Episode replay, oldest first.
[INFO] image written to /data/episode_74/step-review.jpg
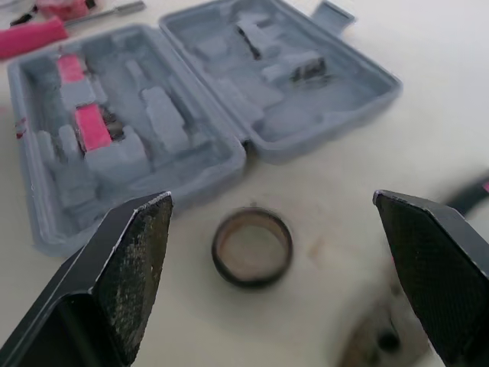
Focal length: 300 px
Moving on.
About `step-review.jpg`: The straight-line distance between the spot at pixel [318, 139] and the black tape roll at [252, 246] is 8.5 cm.
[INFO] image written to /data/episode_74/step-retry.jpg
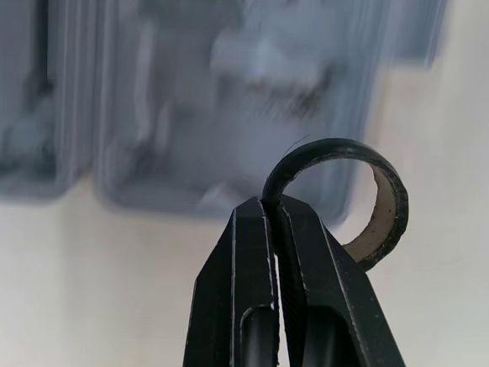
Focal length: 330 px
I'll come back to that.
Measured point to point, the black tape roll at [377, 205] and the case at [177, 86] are 9.6 cm apart.
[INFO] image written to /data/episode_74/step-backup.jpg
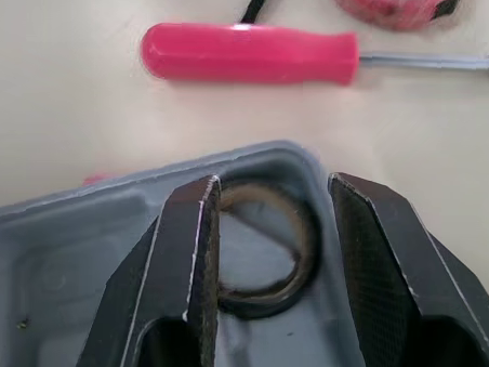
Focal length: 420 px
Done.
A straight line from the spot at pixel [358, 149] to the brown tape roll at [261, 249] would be 5.4 cm long.
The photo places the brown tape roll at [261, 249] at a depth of 13.0 cm.
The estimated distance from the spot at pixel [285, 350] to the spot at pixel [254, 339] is 0.9 cm.
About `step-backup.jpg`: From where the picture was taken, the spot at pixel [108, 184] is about 13.1 cm away.
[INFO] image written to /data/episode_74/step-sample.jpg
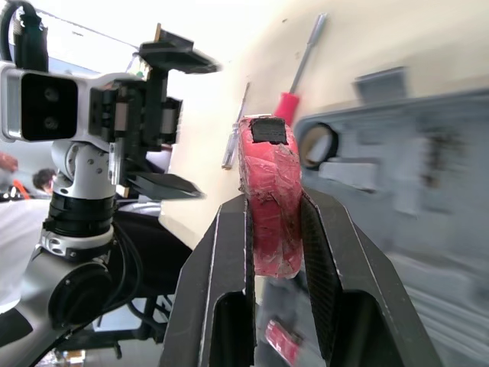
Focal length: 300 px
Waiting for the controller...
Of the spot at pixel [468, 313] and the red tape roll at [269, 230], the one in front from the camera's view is the red tape roll at [269, 230].
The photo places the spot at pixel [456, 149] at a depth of 16.6 cm.
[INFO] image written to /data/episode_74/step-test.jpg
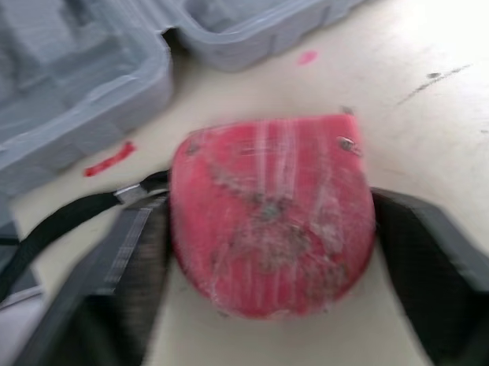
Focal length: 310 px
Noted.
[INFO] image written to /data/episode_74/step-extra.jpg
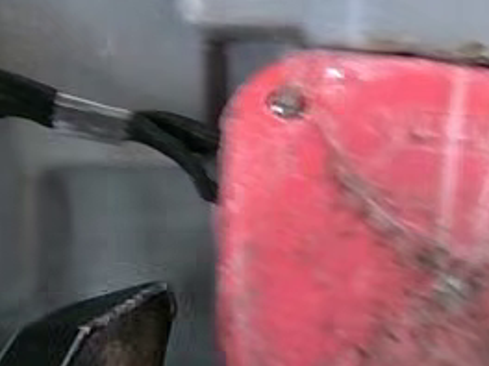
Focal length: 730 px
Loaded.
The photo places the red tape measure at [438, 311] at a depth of 8.4 cm.
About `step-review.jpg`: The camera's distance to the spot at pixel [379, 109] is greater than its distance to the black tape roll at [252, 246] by 4.8 cm.
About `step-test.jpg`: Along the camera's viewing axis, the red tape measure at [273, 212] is 8.2 cm out.
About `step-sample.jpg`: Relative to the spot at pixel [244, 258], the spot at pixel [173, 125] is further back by 17.5 cm.
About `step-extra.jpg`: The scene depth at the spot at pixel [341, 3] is 9.3 cm.
